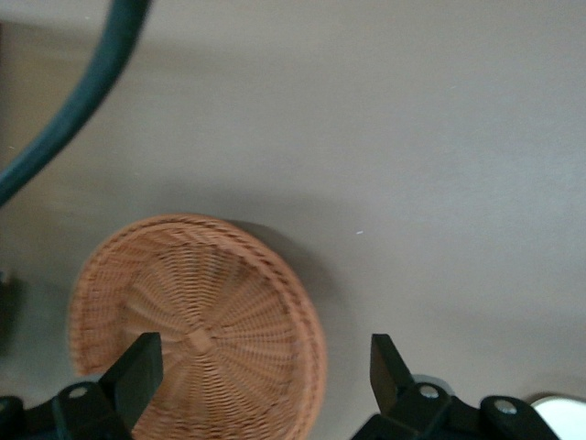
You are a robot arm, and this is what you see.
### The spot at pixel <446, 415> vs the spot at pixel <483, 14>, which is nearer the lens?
spot at pixel <446, 415>

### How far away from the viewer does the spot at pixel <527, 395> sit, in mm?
353

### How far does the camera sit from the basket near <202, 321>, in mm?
401

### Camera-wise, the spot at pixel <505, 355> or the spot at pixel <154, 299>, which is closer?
spot at pixel <505, 355>

